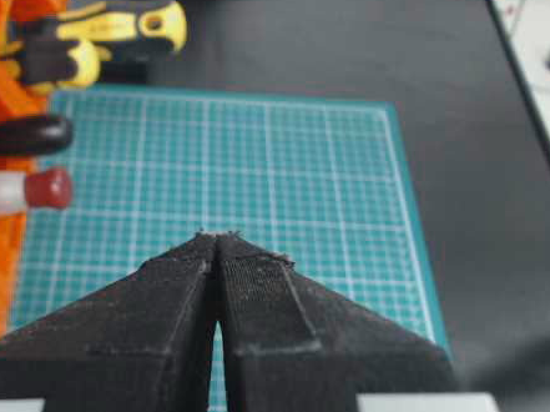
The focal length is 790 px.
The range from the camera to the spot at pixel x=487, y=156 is 65.8 centimeters.
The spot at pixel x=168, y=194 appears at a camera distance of 57.0 centimeters.
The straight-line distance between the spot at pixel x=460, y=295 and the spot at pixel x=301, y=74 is 24.7 centimeters.
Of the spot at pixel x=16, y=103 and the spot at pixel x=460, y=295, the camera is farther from the spot at pixel x=460, y=295.
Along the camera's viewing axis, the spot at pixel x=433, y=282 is 55.4 centimeters out.
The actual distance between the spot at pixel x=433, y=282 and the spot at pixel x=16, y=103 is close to 30.7 centimeters.
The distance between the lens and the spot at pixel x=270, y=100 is 65.8 centimeters.
